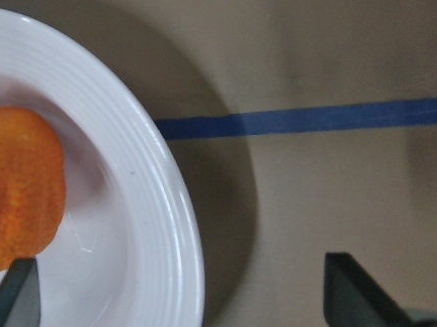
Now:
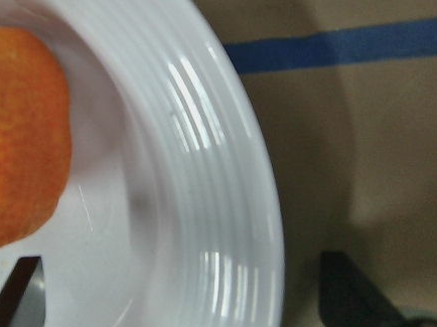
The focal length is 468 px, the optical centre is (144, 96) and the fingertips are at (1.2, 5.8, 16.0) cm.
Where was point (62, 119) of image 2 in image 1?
[59, 175]
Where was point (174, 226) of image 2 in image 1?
[136, 245]
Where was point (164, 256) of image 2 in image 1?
[131, 265]
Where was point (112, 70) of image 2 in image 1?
[92, 141]
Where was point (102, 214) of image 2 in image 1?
[89, 236]
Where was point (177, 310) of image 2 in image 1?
[140, 304]
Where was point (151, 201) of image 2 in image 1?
[122, 228]
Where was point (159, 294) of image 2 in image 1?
[129, 292]
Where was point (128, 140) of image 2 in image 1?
[105, 186]
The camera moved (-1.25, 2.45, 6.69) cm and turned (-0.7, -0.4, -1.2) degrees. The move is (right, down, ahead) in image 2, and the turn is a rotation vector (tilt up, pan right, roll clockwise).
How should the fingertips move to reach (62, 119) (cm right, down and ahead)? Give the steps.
Same point in image 1: (59, 175)
Lens distortion: small
Without the rotation = (59, 175) rotated by (0.7, 0.4, 1.2) degrees = (61, 167)
Parallax in y = 167 - 119 = 48 px
Pixels from centre = 167 - 96 = 71 px
Depth = (focal length × move down - pixels from centre × move ahead) / parallax = (468 × 2.45 - 71 × 6.69) / 48 = (1146.6 - 474.99) / 48 = 671.61 / 48 = 14.0 cm
Right of the camera = (x - centre x) × depth / focal length = (62 - 144) × 14.0 / 468 = -2.5 cm
Down from the camera = (y - centre y) × depth / focal length = (119 - 96) × 14.0 / 468 = 0.7 cm
From the fingertips = (right, down, depth) - fingertips = (-2.5, 0.7, 14.0) - (1.2, 5.8, 16.0) = (-3.7, -5.1, -2.0) cm
Is that point where the fingertips would close? no
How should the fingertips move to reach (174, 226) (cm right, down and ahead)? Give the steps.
Same point in image 1: (136, 245)
Lens distortion: small
Without the rotation = (136, 245) rotated by (0.7, 0.4, 1.2) degrees = (136, 239)
Parallax in x = 136 - 174 = -38 px
Pixels from centre = 136 - 144 = -8 px
Depth = (focal length × move right - pixels from centre × move ahead) / parallax = (468 × (-1.25) - (-8) × 6.69) / (-38) = (-585 - (-53.52)) / (-38) = -531.48 / (-38) = 14.0 cm
Right of the camera = (x - centre x) × depth / focal length = (174 - 144) × 14.0 / 468 = 0.9 cm
Down from the camera = (y - centre y) × depth / focal length = (226 - 96) × 14.0 / 468 = 3.9 cm
From the fingertips = (right, down, depth) - fingertips = (0.9, 3.9, 14.0) - (1.2, 5.8, 16.0) = (-0.3, -1.9, -2.0) cm
Is that point where the fingertips would close? no
